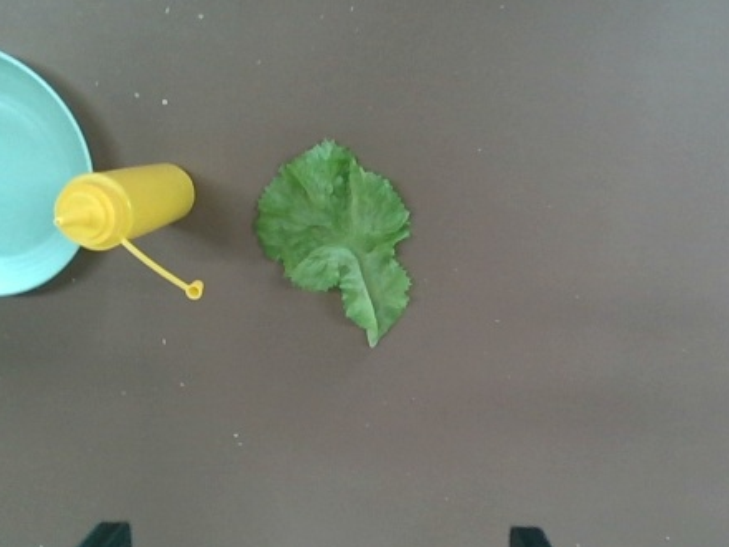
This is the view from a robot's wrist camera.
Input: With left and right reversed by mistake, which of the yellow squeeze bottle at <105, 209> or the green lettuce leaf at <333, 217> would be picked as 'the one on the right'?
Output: the yellow squeeze bottle
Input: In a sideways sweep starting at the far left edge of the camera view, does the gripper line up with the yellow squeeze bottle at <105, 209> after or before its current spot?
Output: before
